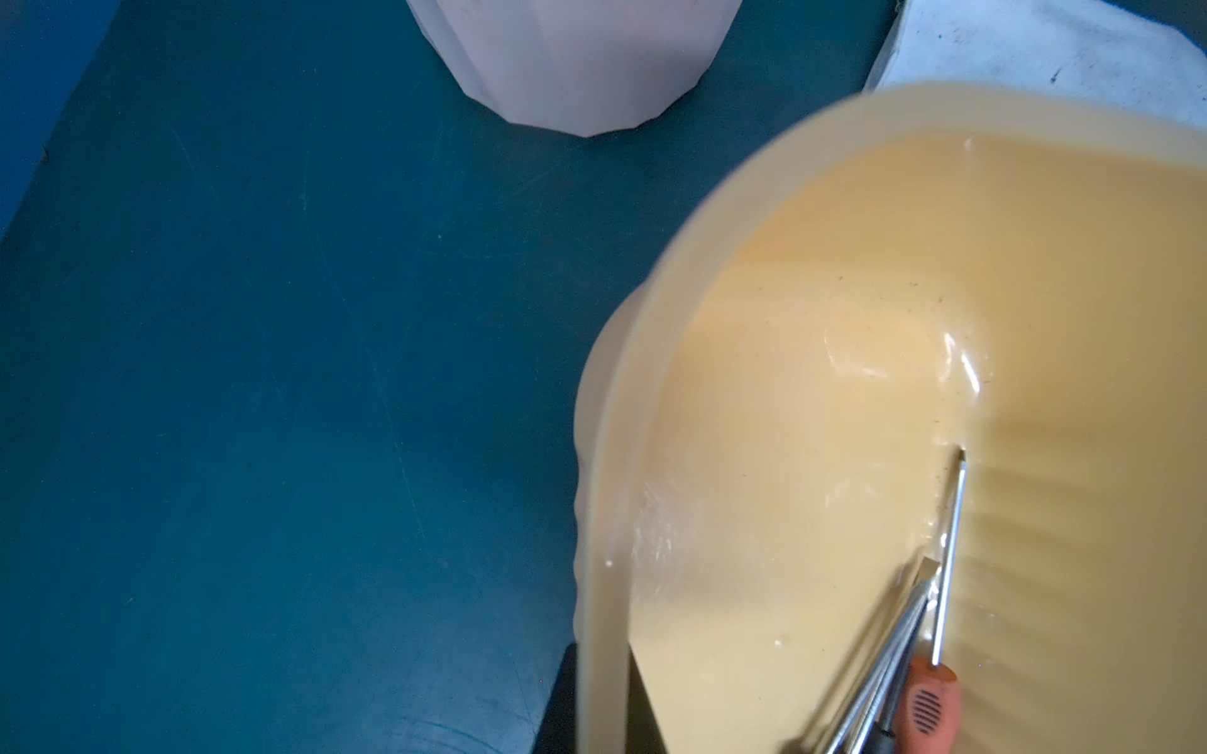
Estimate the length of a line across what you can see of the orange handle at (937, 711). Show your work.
Actual size ≈ 2.0 cm
Opposite edges: (901, 702), (961, 717)
Apparent size = √((961 - 901)² + (717 - 702)²) = 62 px
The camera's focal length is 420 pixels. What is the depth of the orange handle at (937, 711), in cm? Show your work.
Depth = focal length × actual size / apparent size = 420 × 2.0 / 62 = 13.5 cm
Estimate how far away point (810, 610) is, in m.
0.145
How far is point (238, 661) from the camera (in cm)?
16.7
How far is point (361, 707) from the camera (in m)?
0.166
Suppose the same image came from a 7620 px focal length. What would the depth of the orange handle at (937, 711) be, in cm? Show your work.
Depth = focal length × actual size / apparent size = 7620 × 2.0 / 62 = 245.8 cm
